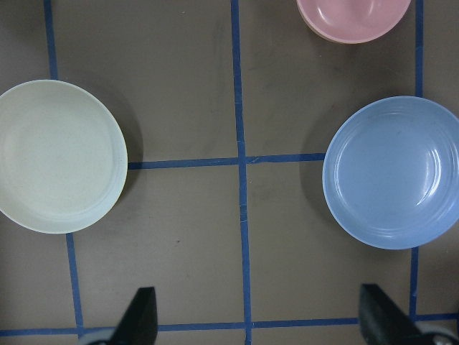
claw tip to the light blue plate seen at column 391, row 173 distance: 361 millimeters
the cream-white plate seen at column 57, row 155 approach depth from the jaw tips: 298 millimeters
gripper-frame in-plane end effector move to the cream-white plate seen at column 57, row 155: Left: 249 millimeters, then up: 48 millimeters
